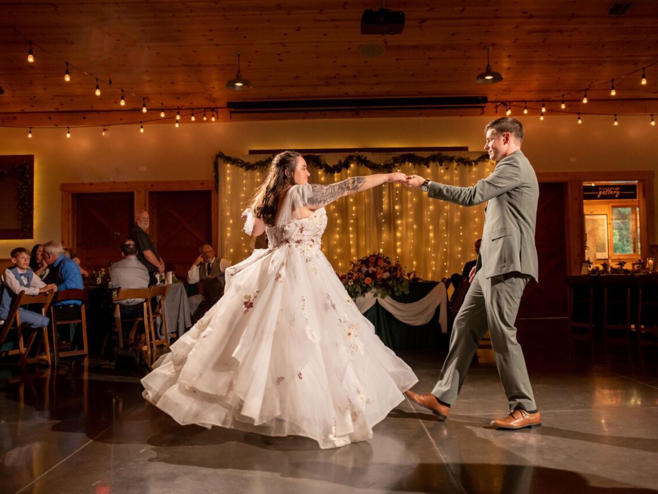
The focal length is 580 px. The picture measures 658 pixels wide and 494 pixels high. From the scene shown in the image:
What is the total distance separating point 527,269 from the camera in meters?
3.11

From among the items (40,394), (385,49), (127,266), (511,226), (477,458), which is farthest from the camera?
(385,49)

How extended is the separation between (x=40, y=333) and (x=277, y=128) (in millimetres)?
5334

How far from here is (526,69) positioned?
8401 mm

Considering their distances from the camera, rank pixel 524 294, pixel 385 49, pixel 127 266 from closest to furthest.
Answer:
pixel 127 266 < pixel 385 49 < pixel 524 294

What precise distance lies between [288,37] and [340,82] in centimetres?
195

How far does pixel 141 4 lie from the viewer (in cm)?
624

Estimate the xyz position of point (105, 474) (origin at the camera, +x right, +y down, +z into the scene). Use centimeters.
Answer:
(-98, 100, 254)

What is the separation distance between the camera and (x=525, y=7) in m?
6.40

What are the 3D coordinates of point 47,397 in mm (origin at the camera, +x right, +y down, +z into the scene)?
(-2080, 1111, 4271)

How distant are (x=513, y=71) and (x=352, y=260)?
3.97 metres

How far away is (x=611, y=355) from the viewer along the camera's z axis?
5734 mm

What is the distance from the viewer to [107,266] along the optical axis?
34.6 ft

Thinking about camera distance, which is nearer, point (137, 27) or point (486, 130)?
point (486, 130)

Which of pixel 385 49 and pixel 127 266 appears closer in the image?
pixel 127 266

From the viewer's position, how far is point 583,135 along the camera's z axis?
1034 centimetres

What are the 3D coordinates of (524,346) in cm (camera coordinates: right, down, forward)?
(222, 114, 653)

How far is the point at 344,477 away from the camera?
240 cm

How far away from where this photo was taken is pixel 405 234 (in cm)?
1007

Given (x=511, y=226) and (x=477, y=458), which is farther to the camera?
(x=511, y=226)

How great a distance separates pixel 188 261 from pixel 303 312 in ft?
25.7

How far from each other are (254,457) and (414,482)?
81 centimetres

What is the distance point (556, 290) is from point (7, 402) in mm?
8980
